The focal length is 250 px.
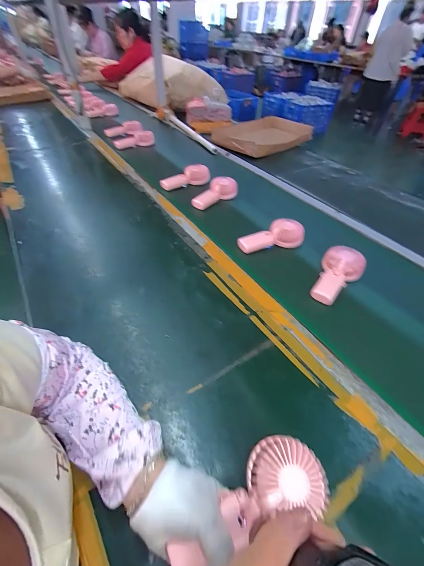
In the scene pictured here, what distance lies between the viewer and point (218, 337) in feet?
1.539

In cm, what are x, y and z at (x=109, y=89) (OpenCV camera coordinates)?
(-73.0, -138.3, 179.8)

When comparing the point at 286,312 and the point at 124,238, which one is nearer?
the point at 286,312

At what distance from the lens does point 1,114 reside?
138.1 cm

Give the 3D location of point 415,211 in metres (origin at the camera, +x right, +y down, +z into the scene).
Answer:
(0.703, -0.245, 0.870)

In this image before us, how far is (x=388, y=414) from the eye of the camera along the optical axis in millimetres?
387

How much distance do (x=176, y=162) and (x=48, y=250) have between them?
2.326 ft

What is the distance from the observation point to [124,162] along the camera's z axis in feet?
3.263

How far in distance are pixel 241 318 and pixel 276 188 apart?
2.082 feet

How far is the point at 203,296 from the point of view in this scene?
53.8 centimetres

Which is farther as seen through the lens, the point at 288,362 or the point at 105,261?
the point at 105,261

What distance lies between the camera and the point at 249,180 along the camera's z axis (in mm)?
991

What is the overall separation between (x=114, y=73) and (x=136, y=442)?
2339 millimetres

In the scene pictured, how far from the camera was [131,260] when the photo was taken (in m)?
0.627

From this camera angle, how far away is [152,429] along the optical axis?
1.015ft

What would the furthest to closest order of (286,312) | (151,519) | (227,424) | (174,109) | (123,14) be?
(123,14) > (174,109) > (286,312) > (227,424) > (151,519)

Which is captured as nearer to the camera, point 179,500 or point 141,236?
point 179,500

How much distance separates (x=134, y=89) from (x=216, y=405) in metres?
1.947

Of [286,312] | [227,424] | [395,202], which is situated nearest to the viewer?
[227,424]

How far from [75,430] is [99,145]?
114.9 centimetres

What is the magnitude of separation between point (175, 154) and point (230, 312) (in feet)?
3.031

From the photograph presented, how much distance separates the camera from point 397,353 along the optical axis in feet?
1.635

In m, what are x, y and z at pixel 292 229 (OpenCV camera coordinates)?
(0.215, -0.143, 0.673)
